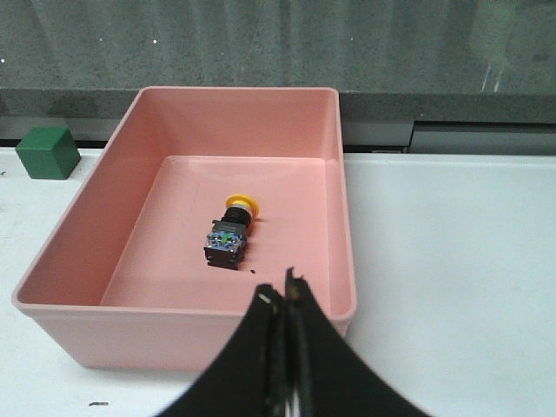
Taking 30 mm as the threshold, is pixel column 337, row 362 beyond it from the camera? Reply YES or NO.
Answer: YES.
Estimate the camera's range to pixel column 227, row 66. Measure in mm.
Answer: About 592 mm.
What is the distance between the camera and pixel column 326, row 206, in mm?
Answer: About 507 mm.
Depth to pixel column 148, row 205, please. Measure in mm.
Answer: About 513 mm.
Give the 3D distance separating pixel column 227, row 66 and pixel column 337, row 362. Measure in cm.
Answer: About 56.3 cm.
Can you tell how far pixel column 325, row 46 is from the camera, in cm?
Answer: About 63.8 cm.
